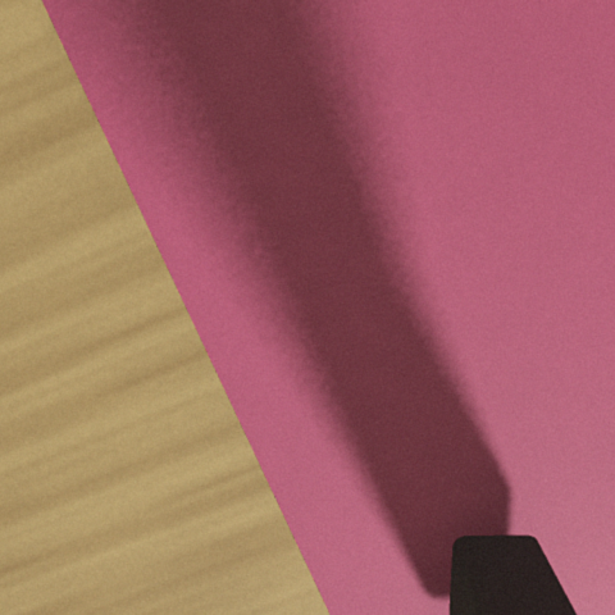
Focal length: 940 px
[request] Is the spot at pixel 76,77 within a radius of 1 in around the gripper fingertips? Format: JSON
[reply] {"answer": false}
